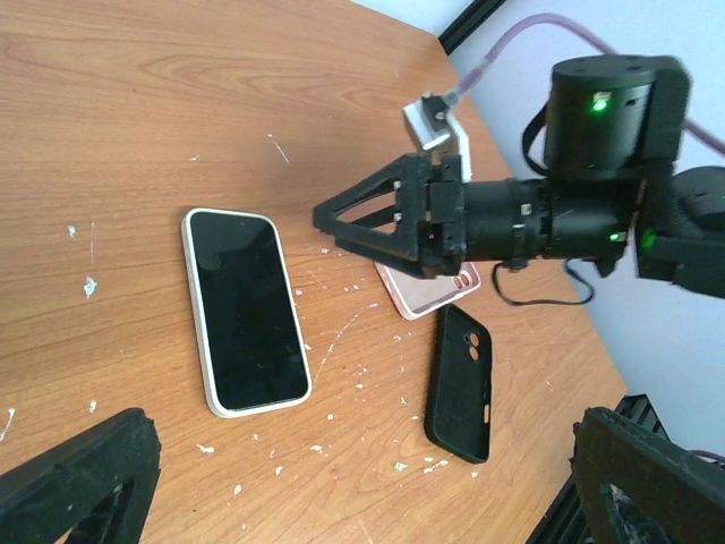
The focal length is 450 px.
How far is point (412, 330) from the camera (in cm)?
43.5
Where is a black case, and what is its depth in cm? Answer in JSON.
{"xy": [459, 368], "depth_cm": 44.8}
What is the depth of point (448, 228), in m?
0.27
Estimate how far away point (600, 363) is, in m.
0.68
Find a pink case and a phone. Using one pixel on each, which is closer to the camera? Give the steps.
Pink case: pixel (428, 297), depth: about 46.5 cm
Phone: pixel (244, 312), depth: about 31.1 cm
Depths: 31.1 < 46.5
Closer to the camera: phone
